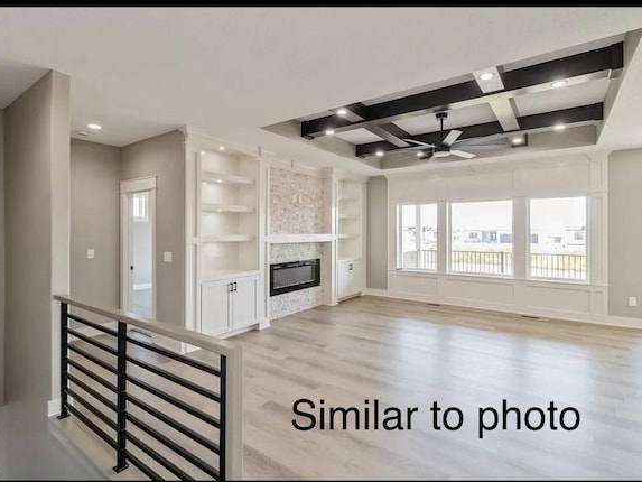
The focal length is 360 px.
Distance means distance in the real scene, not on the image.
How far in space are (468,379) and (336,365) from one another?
1251 millimetres

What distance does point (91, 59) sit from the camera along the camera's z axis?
8.20 feet

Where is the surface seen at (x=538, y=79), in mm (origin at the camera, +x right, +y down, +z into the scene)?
(1854, -1381, 3070)

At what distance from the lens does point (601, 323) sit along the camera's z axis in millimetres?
5374

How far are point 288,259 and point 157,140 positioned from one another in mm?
2655

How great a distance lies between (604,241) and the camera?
17.6ft

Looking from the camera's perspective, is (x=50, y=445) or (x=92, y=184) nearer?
(x=50, y=445)

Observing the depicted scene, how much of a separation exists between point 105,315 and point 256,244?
293cm

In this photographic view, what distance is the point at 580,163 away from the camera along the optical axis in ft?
18.0

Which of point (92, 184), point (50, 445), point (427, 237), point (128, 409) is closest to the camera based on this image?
point (50, 445)

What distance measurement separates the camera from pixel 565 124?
4274 millimetres

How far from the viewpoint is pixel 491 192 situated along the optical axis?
6317 mm

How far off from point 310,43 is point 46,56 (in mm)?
1836

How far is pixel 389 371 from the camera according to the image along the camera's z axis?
351 centimetres

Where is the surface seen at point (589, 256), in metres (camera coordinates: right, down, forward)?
(4.10, 0.23, 5.49)

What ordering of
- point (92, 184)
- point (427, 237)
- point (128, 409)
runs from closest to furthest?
point (128, 409) → point (92, 184) → point (427, 237)

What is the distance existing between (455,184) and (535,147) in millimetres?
1541

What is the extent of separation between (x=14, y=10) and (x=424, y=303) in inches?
261

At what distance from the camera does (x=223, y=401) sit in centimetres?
171

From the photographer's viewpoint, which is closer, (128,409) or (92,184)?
(128,409)

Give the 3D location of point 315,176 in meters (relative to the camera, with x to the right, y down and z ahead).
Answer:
(-0.10, -1.18, 6.53)

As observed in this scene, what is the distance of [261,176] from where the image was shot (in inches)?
206

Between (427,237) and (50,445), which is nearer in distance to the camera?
(50,445)
